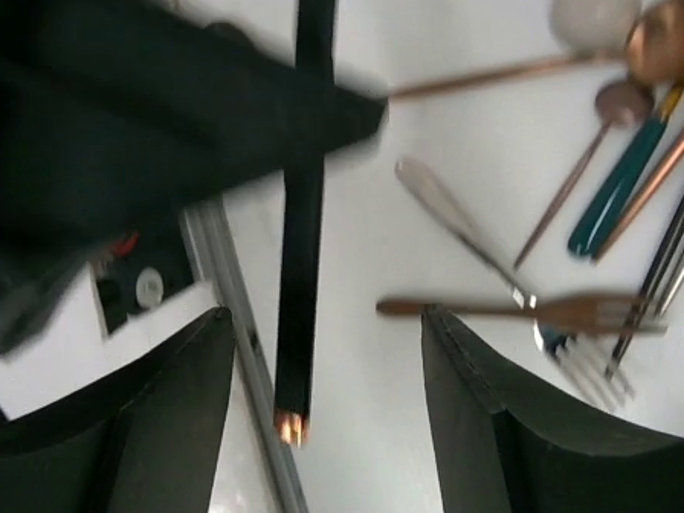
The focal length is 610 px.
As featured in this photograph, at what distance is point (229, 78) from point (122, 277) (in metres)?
0.413

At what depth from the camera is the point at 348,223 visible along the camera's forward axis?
40.6 centimetres

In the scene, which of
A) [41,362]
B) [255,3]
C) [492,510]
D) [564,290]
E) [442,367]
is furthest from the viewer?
[41,362]

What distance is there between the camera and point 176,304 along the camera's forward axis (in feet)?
1.557

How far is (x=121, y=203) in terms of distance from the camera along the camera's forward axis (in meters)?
0.132

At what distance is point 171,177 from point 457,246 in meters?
0.259

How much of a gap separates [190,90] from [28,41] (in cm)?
3.3

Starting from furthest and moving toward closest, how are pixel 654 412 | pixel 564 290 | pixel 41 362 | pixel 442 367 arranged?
pixel 41 362, pixel 564 290, pixel 654 412, pixel 442 367

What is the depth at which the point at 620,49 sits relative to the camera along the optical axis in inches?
12.77

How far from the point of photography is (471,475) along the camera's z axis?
86 mm

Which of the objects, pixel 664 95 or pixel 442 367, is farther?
pixel 664 95

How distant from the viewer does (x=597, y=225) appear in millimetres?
319

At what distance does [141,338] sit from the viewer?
49.5 centimetres

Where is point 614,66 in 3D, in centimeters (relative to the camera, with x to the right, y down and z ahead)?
(15.1, -10.5, 32.9)

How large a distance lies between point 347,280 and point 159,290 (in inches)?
6.66

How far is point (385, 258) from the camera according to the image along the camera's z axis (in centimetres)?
38.9

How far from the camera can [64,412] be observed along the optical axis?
8.4 centimetres

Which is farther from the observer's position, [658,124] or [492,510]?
[658,124]

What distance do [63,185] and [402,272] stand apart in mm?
273

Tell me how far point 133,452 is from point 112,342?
0.466m

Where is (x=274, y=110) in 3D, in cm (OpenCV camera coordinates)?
(-1.5, -3.1, 12.9)

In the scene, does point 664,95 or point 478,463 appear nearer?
point 478,463

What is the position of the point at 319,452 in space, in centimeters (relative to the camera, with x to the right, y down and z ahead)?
(-1.5, 13.0, 40.2)
